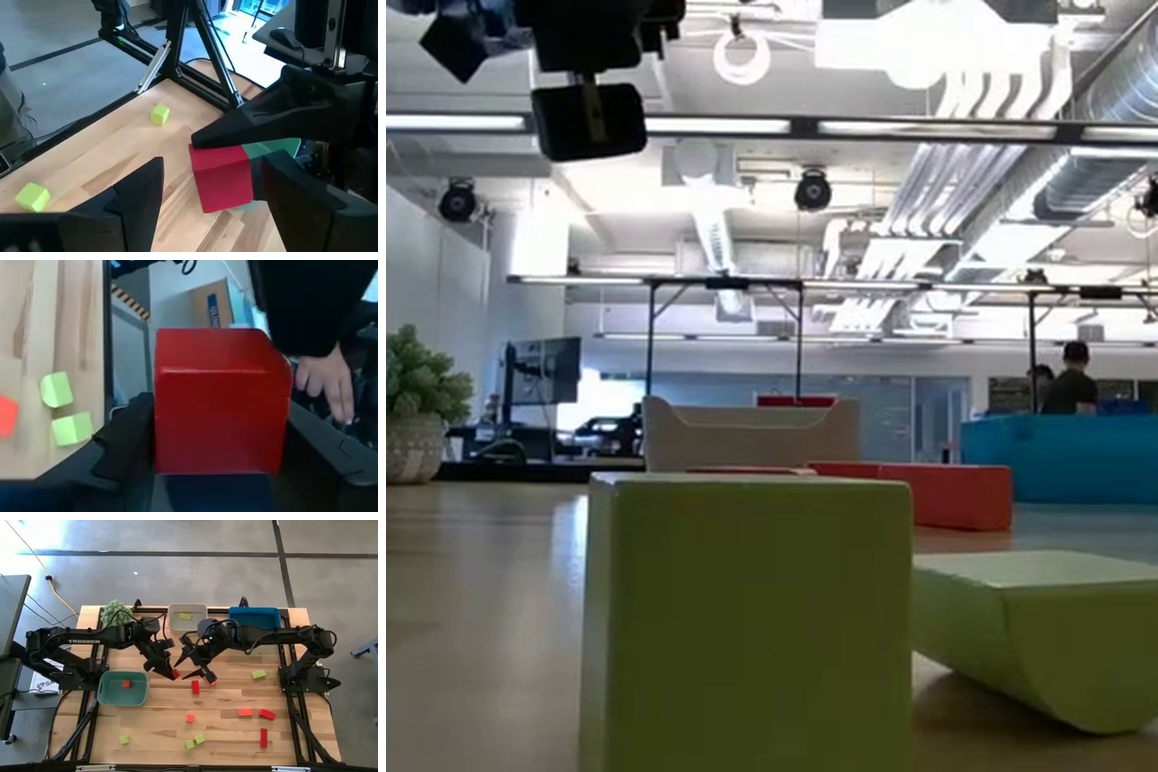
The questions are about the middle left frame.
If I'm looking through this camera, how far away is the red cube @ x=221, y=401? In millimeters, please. 82
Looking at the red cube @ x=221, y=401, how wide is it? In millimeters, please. 31
